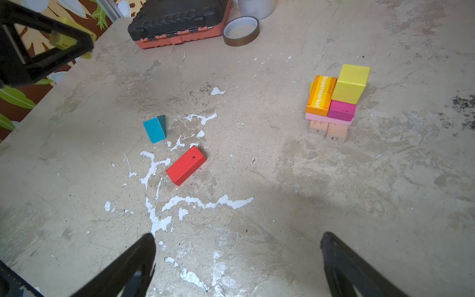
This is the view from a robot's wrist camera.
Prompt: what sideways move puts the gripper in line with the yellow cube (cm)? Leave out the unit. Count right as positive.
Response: 13.4

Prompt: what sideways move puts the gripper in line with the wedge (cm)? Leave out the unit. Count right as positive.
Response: -15.0

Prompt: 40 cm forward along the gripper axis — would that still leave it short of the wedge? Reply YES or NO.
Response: NO

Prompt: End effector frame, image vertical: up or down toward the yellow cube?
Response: up

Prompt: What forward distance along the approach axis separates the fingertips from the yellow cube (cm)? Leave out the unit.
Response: 14.0

